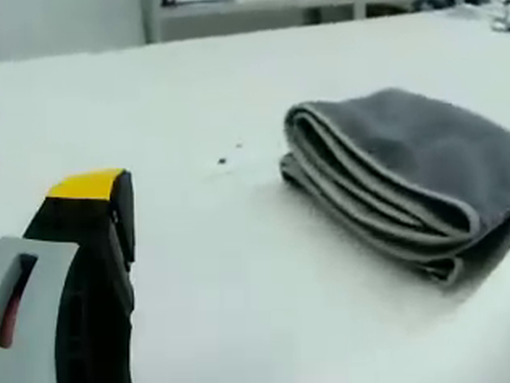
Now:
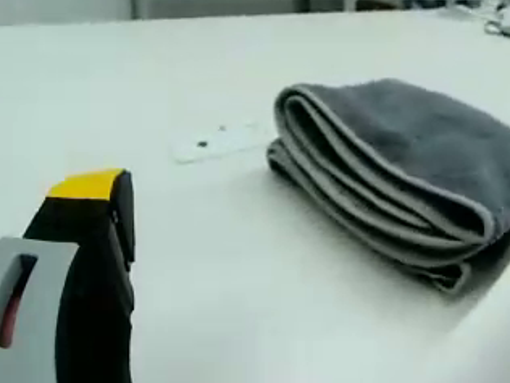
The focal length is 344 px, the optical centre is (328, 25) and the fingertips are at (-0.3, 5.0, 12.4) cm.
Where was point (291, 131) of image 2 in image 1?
[300, 145]
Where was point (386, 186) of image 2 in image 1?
[384, 190]
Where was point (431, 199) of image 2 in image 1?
[424, 200]
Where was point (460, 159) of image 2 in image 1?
[452, 161]
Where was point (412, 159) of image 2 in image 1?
[408, 163]
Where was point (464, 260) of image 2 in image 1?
[456, 255]
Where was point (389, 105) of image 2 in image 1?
[390, 114]
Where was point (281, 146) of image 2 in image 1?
[292, 159]
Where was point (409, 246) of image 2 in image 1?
[406, 244]
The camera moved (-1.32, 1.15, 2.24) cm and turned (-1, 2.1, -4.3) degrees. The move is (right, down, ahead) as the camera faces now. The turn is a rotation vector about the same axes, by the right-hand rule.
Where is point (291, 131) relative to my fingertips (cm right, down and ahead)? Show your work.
Match in image 1: (300, 145)
Lens distortion: too large to triangulate
Estimated depth ≈ 23.8 cm
Right of the camera ≈ -2.7 cm
Down from the camera ≈ 7.6 cm
From the fingertips = (right, down, depth) − fingertips = (-2.7, 7.6, 23.8) − (-0.3, 5.0, 12.4) = (-2.4, 2.6, 11.4) cm
Between the fingers? no
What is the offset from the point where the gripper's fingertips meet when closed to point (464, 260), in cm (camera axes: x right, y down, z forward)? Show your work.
Match in image 1: (456, 255)
Lens distortion: too large to triangulate
Estimated depth ≈ 14.0 cm
Right of the camera ≈ 7.2 cm
Down from the camera ≈ 12.5 cm
From the fingertips = (right, down, depth) − fingertips = (7.2, 12.5, 14.0) − (-0.3, 5.0, 12.4) = (7.5, 7.5, 1.6) cm
Between the fingers? no
